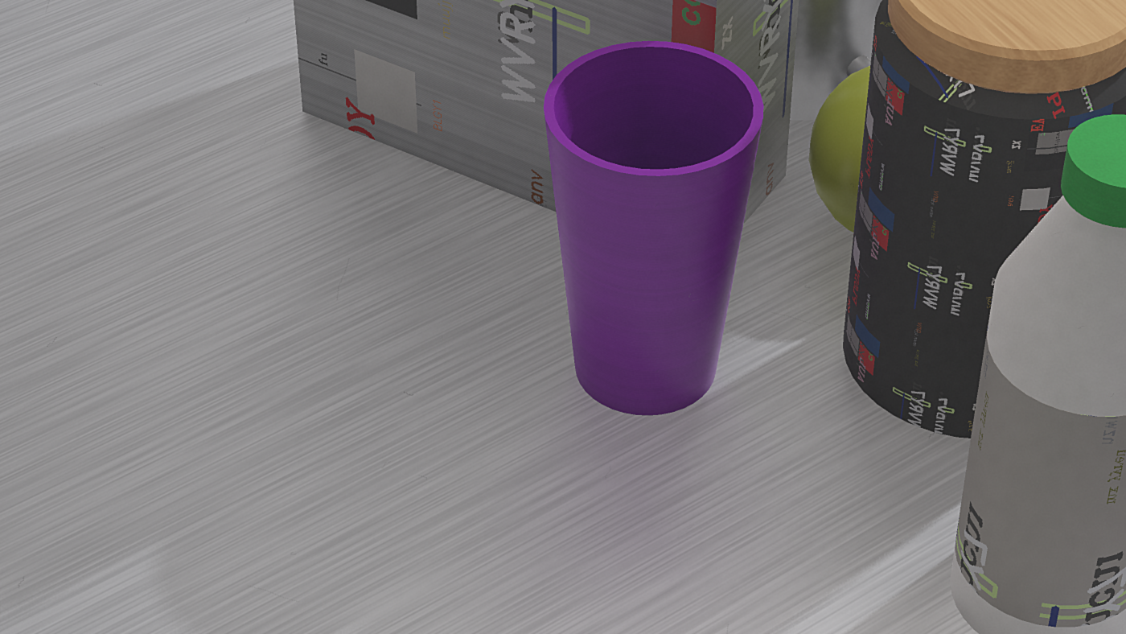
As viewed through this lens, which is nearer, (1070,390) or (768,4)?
(1070,390)

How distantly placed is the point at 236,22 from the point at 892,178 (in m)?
0.318

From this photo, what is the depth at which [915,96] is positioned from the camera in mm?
740

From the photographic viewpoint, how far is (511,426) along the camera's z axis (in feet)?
2.704

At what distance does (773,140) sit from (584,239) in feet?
0.442

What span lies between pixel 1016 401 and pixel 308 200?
303mm

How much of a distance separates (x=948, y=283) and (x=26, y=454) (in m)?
0.290

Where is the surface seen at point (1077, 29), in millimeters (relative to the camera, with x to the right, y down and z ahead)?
(143, -80, 725)

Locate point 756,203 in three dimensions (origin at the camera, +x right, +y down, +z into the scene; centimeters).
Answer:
(6.7, -3.9, 90.0)

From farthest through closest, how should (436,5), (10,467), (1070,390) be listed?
(436,5) > (10,467) > (1070,390)

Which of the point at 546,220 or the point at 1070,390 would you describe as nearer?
the point at 1070,390

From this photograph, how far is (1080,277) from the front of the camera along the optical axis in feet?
2.200

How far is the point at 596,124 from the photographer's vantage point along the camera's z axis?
2.643ft

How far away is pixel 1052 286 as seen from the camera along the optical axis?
0.676m

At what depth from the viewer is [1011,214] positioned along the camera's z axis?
0.751 metres

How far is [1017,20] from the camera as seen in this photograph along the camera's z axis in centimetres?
72.8

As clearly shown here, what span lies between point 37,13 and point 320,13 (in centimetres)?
14.2

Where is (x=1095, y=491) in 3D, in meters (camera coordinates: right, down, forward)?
(0.144, 0.047, 0.706)

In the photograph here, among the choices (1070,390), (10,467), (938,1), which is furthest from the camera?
(10,467)

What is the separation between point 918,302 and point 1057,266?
112 mm

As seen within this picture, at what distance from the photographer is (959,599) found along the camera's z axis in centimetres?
76.5

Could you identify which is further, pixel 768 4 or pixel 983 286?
pixel 768 4

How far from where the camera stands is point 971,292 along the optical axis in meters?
0.773
